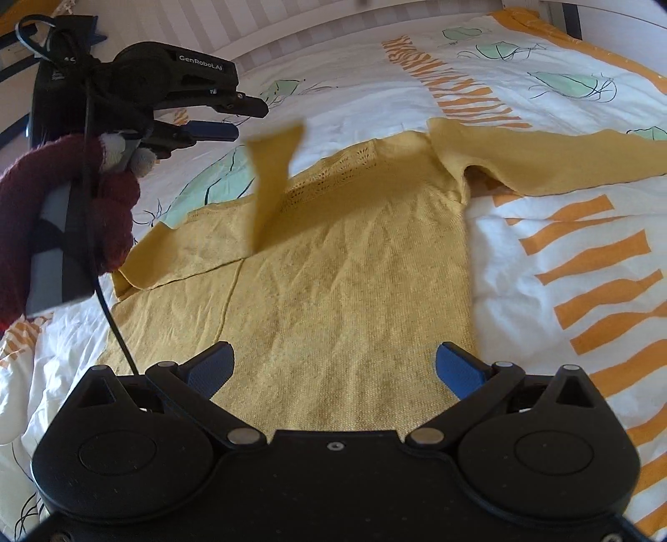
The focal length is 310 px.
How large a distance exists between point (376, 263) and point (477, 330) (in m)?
0.09

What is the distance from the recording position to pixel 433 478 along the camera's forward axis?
4.5 centimetres

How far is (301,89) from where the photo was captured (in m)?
0.72

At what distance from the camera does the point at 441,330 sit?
0.17 metres

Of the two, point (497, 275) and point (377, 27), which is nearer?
point (497, 275)

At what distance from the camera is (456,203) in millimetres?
233

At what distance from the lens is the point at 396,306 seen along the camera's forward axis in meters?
0.19

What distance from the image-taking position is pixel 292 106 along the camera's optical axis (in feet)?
2.09

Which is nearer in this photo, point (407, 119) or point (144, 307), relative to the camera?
point (144, 307)

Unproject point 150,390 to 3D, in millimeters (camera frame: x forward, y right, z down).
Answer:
(75, -55, 35)

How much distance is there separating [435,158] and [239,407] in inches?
11.14

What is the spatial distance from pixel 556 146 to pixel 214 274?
0.37 metres

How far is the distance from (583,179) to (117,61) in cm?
34.5

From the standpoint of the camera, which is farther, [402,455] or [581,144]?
[581,144]

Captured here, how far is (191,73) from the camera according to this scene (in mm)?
136

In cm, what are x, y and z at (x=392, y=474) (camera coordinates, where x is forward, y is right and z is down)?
(4.7, 1.0, 3.6)

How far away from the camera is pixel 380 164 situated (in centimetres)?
31.7
